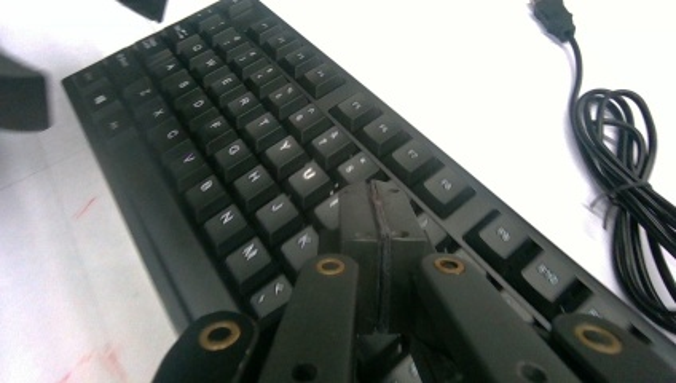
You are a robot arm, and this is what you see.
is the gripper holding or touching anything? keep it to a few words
can't tell, it's closed over the keys
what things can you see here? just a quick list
black keyboard, coiled black cable, dark gripper parts
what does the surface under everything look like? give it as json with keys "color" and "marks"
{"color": "white", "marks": "faint red marks"}
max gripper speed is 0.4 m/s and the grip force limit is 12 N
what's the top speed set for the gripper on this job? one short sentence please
the gripper's top speed is set to 0.4 m/s.
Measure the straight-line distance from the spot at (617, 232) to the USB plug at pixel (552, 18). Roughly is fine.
0.14 metres
